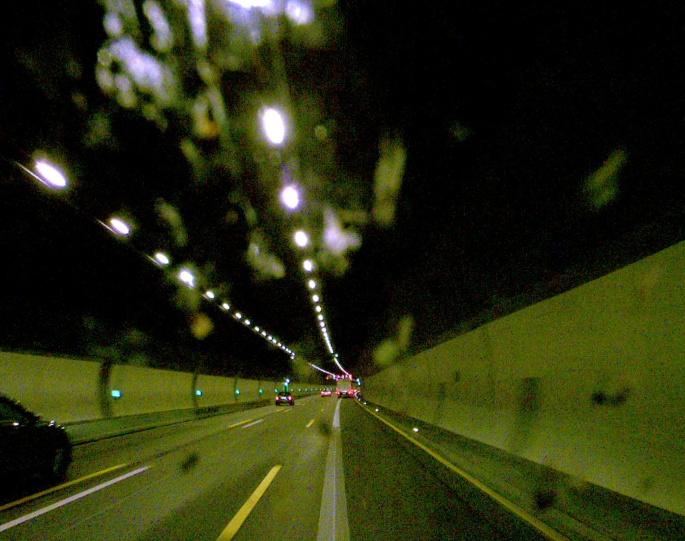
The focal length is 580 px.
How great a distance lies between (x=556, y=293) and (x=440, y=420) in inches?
451

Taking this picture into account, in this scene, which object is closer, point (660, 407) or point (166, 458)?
point (660, 407)

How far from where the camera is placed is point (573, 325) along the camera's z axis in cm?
974

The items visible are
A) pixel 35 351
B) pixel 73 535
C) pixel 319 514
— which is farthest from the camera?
pixel 35 351

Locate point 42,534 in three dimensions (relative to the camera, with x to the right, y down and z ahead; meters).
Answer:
(-3.16, 2.71, 5.65)

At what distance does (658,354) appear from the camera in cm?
726

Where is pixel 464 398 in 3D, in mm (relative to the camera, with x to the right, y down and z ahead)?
(3761, 3928, 17776)

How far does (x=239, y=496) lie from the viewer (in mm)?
7805

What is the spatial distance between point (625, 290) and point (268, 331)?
53.9m

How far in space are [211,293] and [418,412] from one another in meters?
15.7

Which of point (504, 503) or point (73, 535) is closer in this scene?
point (73, 535)

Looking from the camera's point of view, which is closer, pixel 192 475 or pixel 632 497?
pixel 632 497

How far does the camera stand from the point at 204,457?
1230 centimetres

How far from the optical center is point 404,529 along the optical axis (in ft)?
19.3

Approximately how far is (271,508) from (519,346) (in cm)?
750

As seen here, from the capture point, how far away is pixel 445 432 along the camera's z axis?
57.9ft

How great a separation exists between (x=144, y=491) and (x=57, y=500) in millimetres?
1181

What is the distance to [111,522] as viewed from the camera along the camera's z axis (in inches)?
247

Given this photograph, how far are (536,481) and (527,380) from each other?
389cm

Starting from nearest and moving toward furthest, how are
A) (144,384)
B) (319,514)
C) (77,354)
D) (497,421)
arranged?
(319,514), (497,421), (77,354), (144,384)

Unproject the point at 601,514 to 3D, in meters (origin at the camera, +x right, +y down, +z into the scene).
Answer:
(2.85, 2.64, 6.11)

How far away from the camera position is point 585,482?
804 centimetres

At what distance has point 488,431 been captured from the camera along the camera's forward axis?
1416cm
